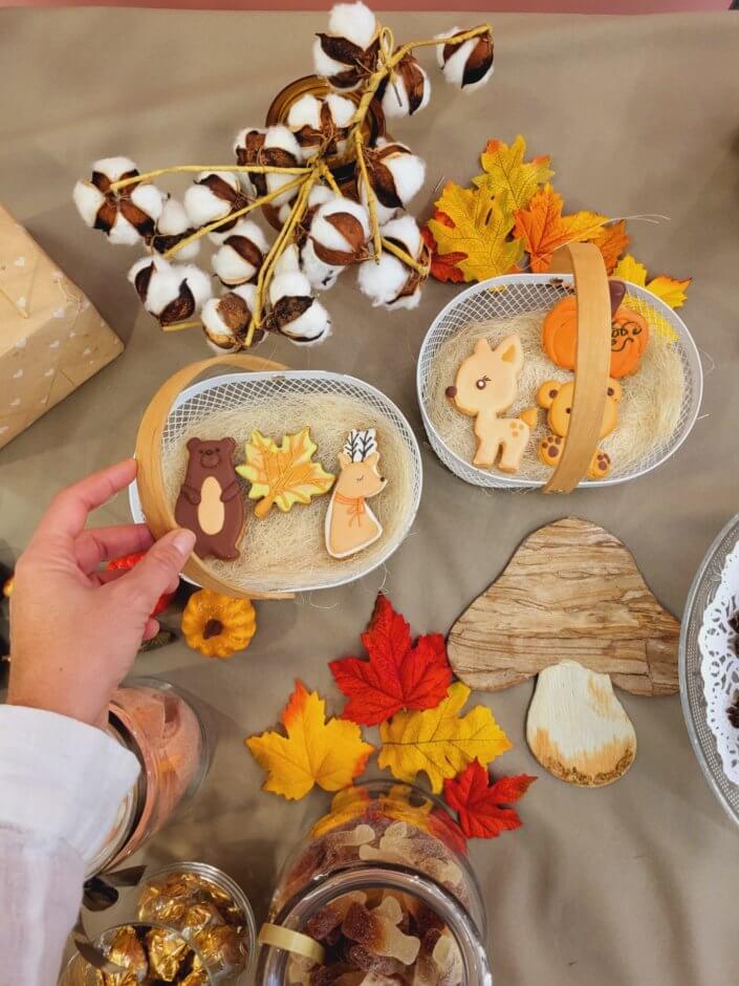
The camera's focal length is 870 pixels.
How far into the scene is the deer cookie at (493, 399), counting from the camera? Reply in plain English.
Depth: 58.2 centimeters.

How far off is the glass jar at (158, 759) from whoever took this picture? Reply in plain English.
Its depth is about 52.0 centimeters.

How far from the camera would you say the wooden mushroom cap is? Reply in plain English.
That's 57.5 centimeters.

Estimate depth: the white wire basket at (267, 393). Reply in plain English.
I'd estimate 60.0 centimeters.

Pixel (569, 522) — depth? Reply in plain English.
Estimated at 58.6 centimeters.

